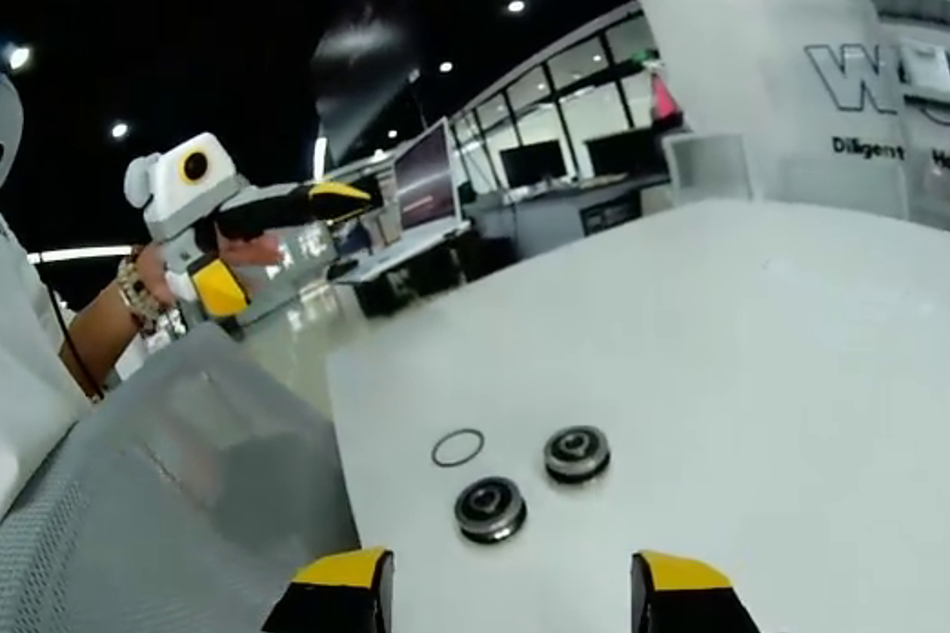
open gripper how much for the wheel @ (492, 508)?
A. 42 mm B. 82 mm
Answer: A. 42 mm
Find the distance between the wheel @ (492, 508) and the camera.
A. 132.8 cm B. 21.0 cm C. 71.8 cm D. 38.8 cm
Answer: B. 21.0 cm
